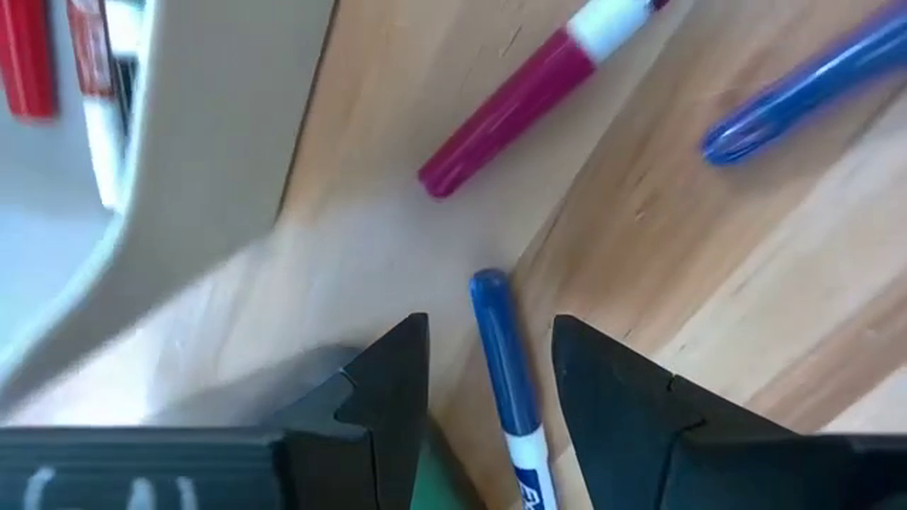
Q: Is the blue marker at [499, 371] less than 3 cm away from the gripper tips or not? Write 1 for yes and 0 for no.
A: 1
